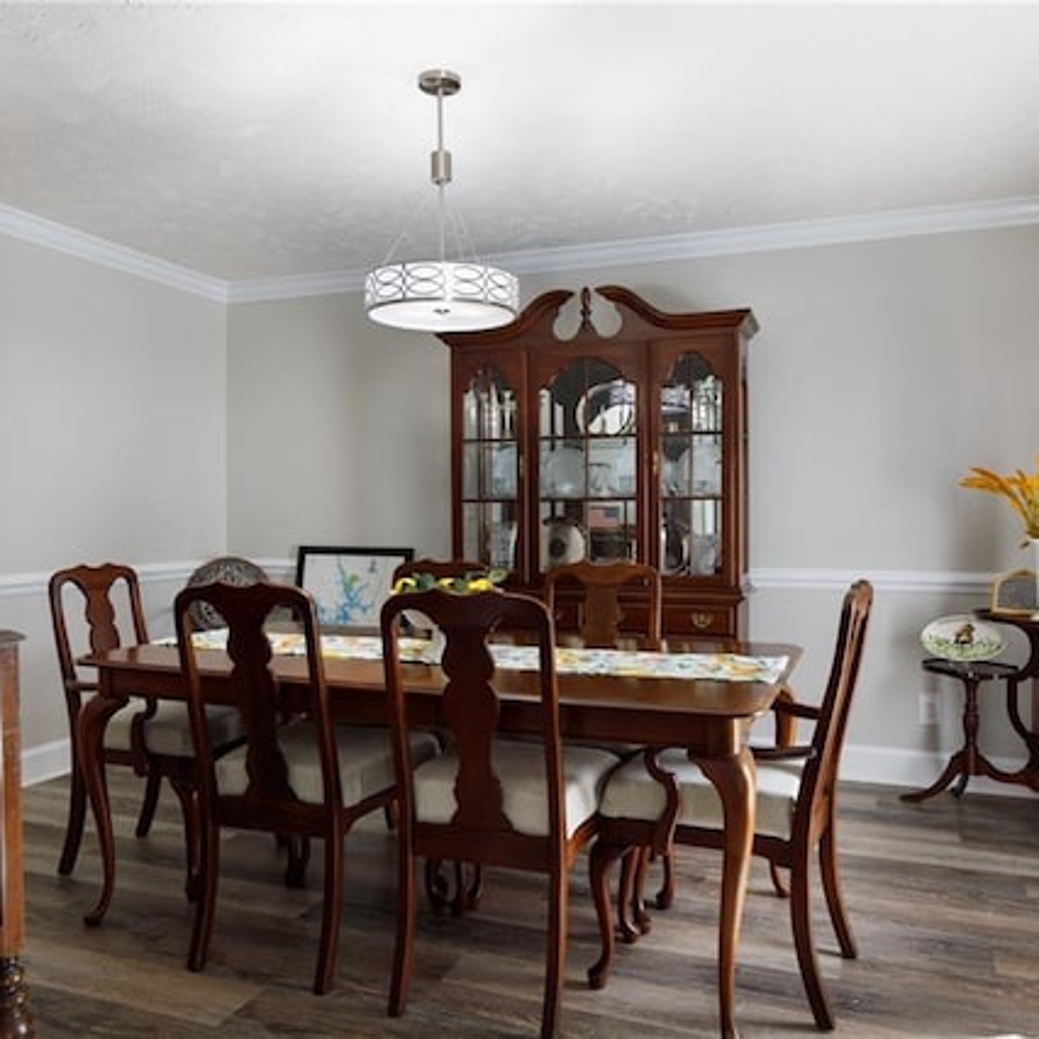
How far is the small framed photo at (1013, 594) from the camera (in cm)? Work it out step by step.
Opposite edges: (1016, 569), (1016, 615)
True size ≈ 18.2 cm
Size in the image = 615 - 569 = 46 px
Focal length ≈ 920 px
Depth = focal length × true size / size in the image = 920 × 18.2 / 46 = 364.0 cm
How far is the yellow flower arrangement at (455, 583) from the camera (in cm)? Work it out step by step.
Opposite edges: (392, 586), (502, 582)
True size ≈ 30.5 cm
Size in the image = √((502 - 392)² + (586 - 582)²) = 110 px
Depth = focal length × true size / size in the image = 920 × 30.5 / 110 = 255.1 cm
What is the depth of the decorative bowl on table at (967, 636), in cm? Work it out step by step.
Opposite edges: (919, 639), (1004, 639)
True size ≈ 32.8 cm
Size in the image = 1004 - 919 = 85 px
Depth = focal length × true size / size in the image = 920 × 32.8 / 85 = 355.0 cm
